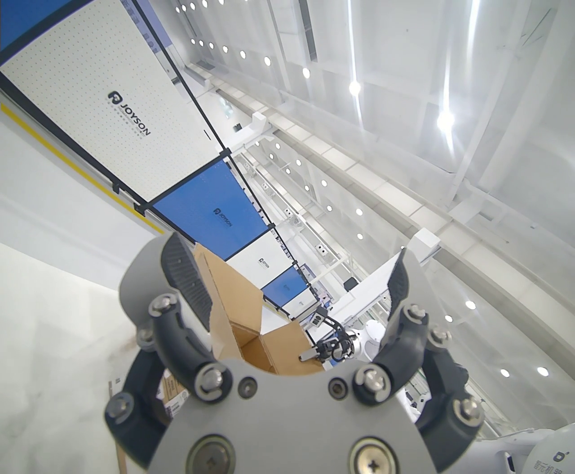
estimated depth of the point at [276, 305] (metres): 5.28
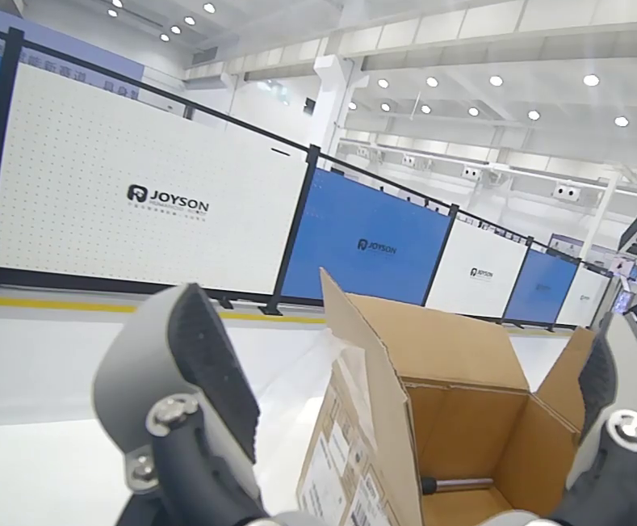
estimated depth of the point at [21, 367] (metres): 1.62
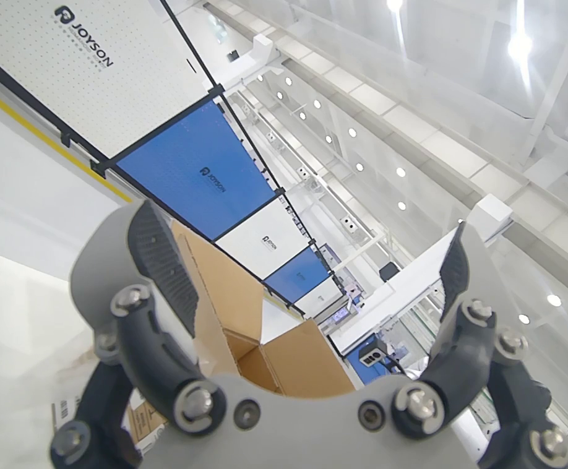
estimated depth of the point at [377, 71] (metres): 8.98
